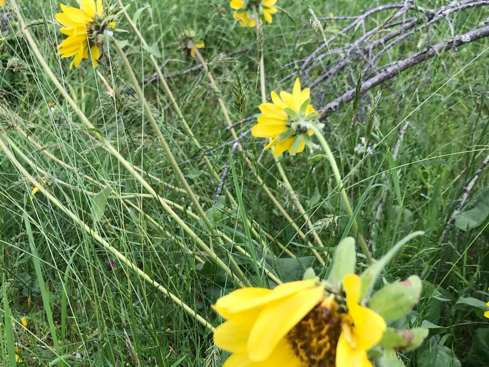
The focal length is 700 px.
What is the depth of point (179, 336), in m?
0.542
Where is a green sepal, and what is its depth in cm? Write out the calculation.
Pixel: (397, 298)
Edge pixels: (371, 310), (421, 282)
Size in pixels = sqrt((421 - 371)**2 + (310 - 282)**2) = 57 px
Physical size ~ 2.3 cm
Depth = focal length * physical size / size in pixels = 700 * 2.3 / 57 = 28.2 cm
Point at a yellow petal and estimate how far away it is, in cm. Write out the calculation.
Pixel: (280, 321)
Edge pixels: (248, 351), (320, 286)
Size in pixels = sqrt((320 - 248)**2 + (351 - 286)**2) = 97 px
Physical size ~ 3.9 cm
Depth = focal length * physical size / size in pixels = 700 * 3.9 / 97 = 28.1 cm
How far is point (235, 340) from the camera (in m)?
0.311
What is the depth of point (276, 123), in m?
0.538
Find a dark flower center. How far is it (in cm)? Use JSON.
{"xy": [317, 339], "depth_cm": 29.8}
